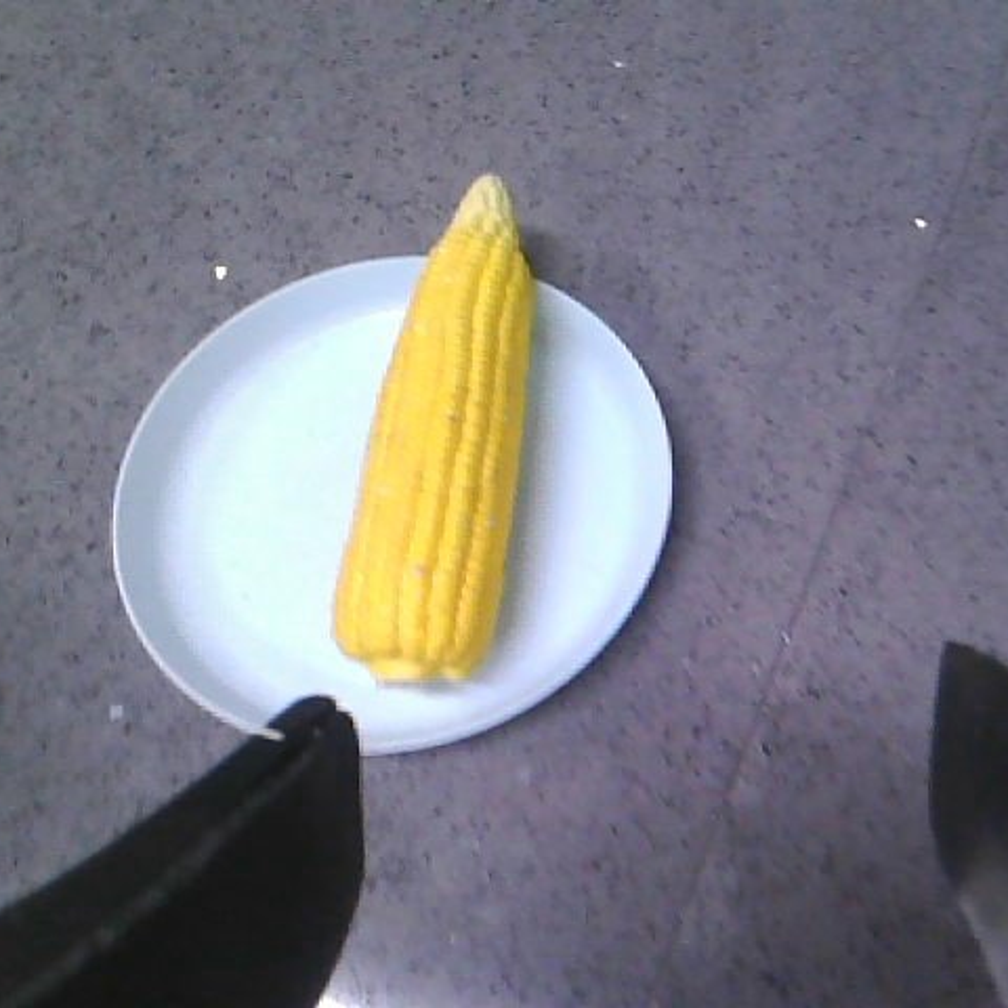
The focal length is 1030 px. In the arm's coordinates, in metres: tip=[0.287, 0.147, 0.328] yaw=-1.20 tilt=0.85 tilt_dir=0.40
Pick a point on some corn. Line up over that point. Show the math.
Corn: pixel (425, 555)
Going straight down, the gripper lands at: (684, 932)
Offset right in the image ~ -0.071 m
Offset up in the image ~ 0.097 m
Image right, in the arm's axes = (cos(yaw), sin(yaw)) = (cos(-1.20), sin(-1.20)) = (0.362, -0.932)
Image up, in the arm's axes = (-sin(yaw), cos(yaw)) = (0.932, 0.362)
Move = offset right * image right + offset up * image up = -0.071 * (0.362, -0.932) + 0.097 * (0.932, 0.362) = (0.065, 0.101) m
Goal = tip + move = (0.287, 0.147) + (0.065, 0.101) = (0.352, 0.248) m
Length of the move = sqrt(0.065**2 + 0.101**2) = 0.120 m
Lined up to begin with (within 0.02 m)? 0.120 >= 0.02, so no
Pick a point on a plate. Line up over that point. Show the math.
Plate: pixel (244, 456)
Going straight down, the gripper lands at: (684, 932)
Offset right in the image ~ -0.151 m
Offset up in the image ~ 0.156 m
Image right, in the arm's axes = (cos(yaw), sin(yaw)) = (cos(-1.20), sin(-1.20)) = (0.362, -0.932)
Image up, in the arm's axes = (-sin(yaw), cos(yaw)) = (0.932, 0.362)
Move = offset right * image right + offset up * image up = -0.151 * (0.362, -0.932) + 0.156 * (0.932, 0.362) = (0.091, 0.197) m
Goal = tip + move = (0.287, 0.147) + (0.091, 0.197) = (0.378, 0.344) m
Length of the move = sqrt(0.091**2 + 0.197**2) = 0.217 m
Lined up to begin with (within 0.02 m)? 0.217 >= 0.02, so no
